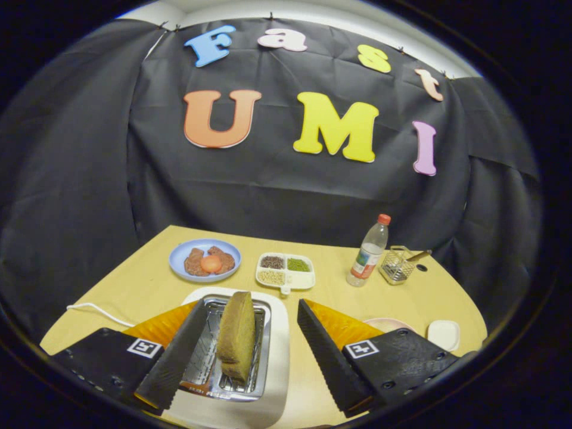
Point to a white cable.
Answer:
[96, 308]

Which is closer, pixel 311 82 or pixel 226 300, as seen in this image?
pixel 226 300

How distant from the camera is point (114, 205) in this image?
533 mm

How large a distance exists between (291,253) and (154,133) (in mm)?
754

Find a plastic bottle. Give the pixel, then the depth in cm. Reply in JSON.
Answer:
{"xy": [367, 250], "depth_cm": 45.0}

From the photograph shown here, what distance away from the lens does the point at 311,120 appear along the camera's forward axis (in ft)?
2.23

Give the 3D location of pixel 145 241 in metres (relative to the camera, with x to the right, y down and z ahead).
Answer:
(-0.654, 0.143, 0.718)

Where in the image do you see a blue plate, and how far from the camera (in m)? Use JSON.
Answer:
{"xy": [183, 257], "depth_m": 0.463}

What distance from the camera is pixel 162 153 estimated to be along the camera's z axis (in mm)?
610

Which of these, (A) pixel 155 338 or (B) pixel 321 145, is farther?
(B) pixel 321 145

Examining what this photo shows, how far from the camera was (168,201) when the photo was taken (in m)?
0.71

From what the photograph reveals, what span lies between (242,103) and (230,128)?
0.442 feet

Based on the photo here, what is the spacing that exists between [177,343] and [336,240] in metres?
0.84

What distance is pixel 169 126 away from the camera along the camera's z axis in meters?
0.59

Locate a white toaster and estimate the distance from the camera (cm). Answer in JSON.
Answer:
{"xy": [280, 357], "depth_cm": 12.3}

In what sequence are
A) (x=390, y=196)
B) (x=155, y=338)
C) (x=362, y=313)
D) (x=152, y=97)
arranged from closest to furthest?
(x=155, y=338), (x=362, y=313), (x=152, y=97), (x=390, y=196)

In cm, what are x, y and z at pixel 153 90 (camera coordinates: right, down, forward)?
(-53.8, -63.4, 49.1)

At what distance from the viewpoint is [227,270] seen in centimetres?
44.8

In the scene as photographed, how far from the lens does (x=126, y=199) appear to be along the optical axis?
1.937ft

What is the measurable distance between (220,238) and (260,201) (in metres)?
0.24

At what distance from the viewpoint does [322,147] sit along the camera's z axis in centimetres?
72.3
